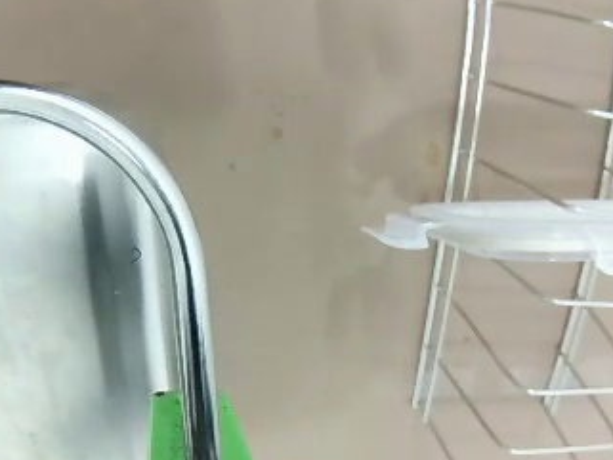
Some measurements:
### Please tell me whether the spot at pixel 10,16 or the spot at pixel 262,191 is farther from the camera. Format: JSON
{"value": "spot at pixel 262,191"}

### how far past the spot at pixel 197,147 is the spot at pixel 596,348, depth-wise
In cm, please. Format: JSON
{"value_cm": 8.2}

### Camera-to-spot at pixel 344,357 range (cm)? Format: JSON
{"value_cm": 38.0}

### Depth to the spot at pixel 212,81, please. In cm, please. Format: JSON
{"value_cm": 31.5}

